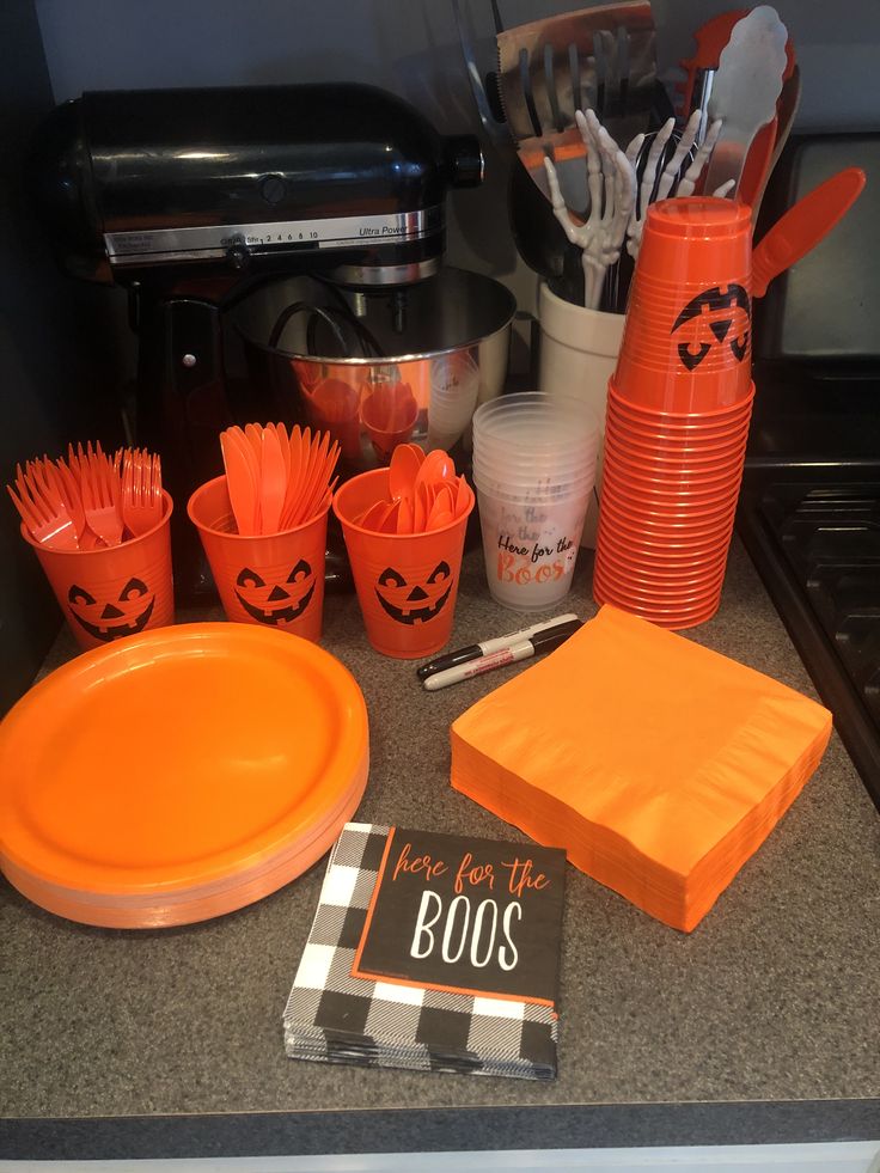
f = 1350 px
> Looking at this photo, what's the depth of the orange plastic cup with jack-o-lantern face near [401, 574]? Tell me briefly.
It's 86.0 centimeters away.
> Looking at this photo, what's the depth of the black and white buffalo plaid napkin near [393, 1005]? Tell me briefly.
It's 69.5 centimeters away.
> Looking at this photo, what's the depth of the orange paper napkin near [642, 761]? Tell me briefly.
It's 77.3 centimeters away.
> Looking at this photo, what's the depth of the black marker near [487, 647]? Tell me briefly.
It's 90.0 centimeters away.
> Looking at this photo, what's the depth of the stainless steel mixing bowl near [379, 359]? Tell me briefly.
It's 88.3 centimeters away.
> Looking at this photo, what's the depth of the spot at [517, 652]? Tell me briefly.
It's 89.9 centimeters away.
